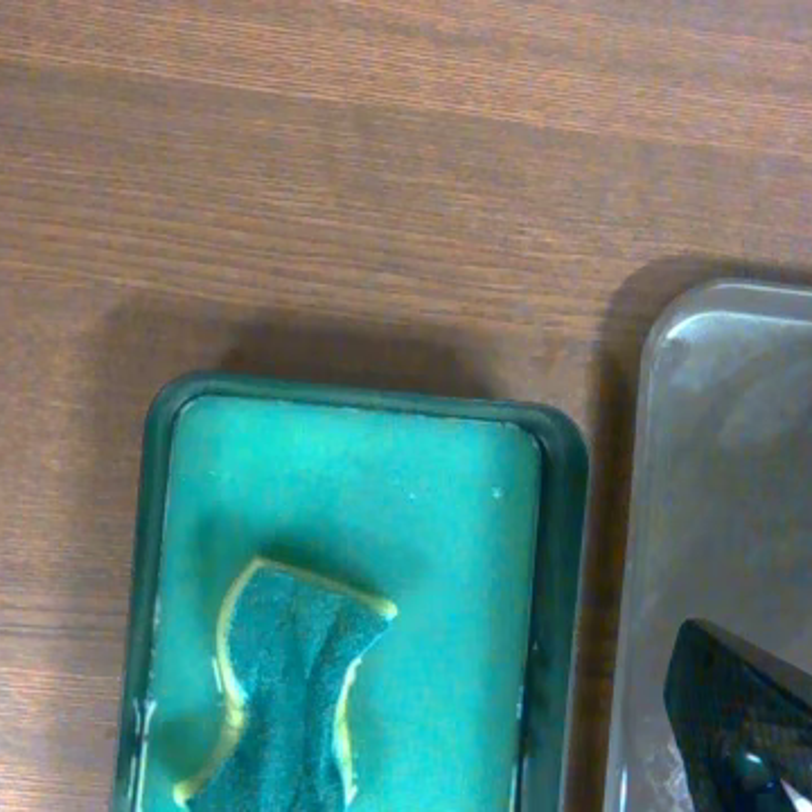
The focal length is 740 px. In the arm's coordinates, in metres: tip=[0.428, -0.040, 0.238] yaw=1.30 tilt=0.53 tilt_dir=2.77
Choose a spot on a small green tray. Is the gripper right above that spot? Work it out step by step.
Small green tray: at (540, 420)
Spot straight below the gripper: (275, 520)
Error right in the picture ≈ 0.117 m
Error up in the picture ≈ 0.047 m
Picture right, in the arm's axes = (cos(yaw), sin(yaw)) = (cos(1.30), sin(1.30)) = (0.267, 0.964)
Picture up, in the arm's axes = (-sin(yaw), cos(yaw)) = (-0.964, 0.267)
Move = error right × picture right + error up × picture up = 0.117 × (0.267, 0.964) + 0.047 × (-0.964, 0.267) = (-0.014, 0.125) m
New position = tip + move = (0.428, -0.040) + (-0.014, 0.125) = (0.414, 0.085) m
Distance to move = √((-0.014)² + 0.125²) = 0.126 m
Lined up (within 0.02 m)? 0.126 ≥ 0.02, so no
